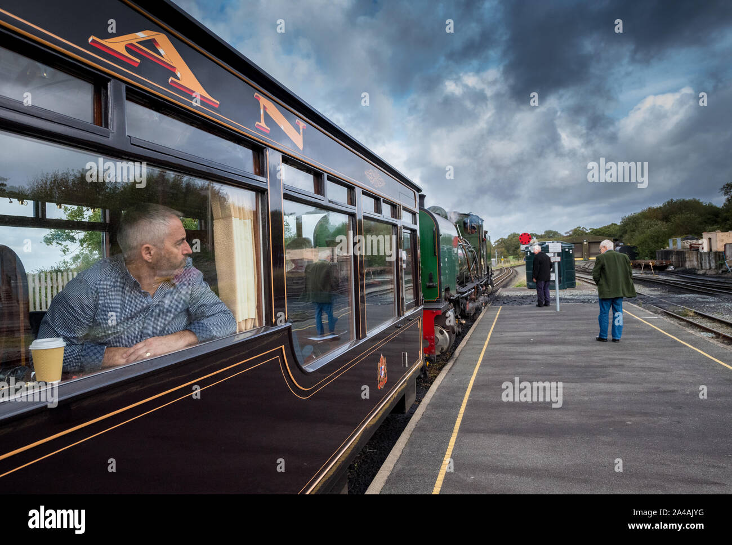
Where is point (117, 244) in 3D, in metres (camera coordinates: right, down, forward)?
(-1.07, -0.12, 2.05)

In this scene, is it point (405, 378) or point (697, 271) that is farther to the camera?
point (697, 271)

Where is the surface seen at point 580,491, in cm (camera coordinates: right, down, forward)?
(153, 156, 338)

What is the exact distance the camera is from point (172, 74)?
71.1 inches

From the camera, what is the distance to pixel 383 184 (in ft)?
15.2

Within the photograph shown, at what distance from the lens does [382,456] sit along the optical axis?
452 cm

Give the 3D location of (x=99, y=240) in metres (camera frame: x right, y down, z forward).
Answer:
(-1.24, -0.15, 2.20)

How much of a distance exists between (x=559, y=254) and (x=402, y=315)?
11.6 metres

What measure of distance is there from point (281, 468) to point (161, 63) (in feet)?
6.18

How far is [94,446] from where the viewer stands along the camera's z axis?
1354mm

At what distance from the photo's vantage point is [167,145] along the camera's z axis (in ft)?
5.75

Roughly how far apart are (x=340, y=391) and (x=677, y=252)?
4561cm

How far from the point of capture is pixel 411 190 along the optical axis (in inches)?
239

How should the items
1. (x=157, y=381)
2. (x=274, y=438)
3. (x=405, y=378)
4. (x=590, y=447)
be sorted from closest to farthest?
(x=157, y=381)
(x=274, y=438)
(x=590, y=447)
(x=405, y=378)

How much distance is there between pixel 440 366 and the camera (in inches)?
325

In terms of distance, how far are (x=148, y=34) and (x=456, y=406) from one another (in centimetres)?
481

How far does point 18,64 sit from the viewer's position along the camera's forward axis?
4.23 feet

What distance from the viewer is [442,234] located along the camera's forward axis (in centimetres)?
884

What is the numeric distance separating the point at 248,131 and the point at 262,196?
33 cm

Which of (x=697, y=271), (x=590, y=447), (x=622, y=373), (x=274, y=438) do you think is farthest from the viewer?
(x=697, y=271)

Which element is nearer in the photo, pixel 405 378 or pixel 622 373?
pixel 405 378

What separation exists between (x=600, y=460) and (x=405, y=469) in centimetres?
158
